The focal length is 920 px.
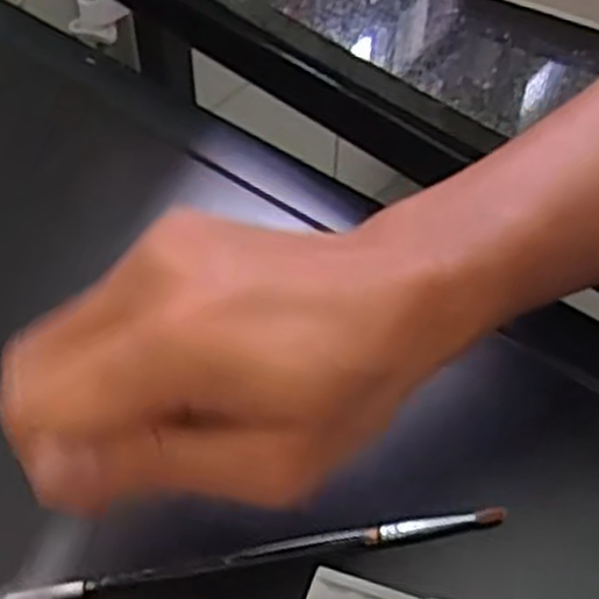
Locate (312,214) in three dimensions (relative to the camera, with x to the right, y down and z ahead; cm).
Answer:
(0.7, -4.4, 47.4)

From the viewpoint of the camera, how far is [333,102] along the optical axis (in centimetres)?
46.5

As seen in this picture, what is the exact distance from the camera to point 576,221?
0.31 m

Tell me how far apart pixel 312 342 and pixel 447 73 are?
209 millimetres

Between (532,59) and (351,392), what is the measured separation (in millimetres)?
235

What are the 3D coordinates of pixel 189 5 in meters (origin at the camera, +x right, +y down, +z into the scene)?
(-0.062, -0.165, 0.501)

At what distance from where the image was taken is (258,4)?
464 mm

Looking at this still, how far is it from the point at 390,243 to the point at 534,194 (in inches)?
2.11

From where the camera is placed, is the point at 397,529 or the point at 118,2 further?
the point at 118,2

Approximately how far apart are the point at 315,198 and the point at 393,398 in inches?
7.99

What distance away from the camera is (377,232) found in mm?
321

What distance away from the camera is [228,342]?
0.862ft

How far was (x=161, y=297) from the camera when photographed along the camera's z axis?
10.44 inches

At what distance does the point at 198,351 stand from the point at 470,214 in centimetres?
11.5

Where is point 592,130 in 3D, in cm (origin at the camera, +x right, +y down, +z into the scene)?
(10.8, -6.2, 33.0)

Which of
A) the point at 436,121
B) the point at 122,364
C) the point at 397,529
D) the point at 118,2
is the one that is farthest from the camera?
the point at 118,2

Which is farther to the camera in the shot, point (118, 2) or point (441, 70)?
point (118, 2)

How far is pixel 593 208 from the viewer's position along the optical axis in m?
0.32

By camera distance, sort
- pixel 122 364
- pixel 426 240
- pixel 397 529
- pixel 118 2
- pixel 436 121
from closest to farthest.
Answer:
pixel 122 364 < pixel 426 240 < pixel 397 529 < pixel 436 121 < pixel 118 2

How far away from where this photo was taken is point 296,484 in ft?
0.92

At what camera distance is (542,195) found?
0.32 metres

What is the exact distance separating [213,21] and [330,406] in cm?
29.4

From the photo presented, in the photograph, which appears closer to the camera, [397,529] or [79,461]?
[79,461]
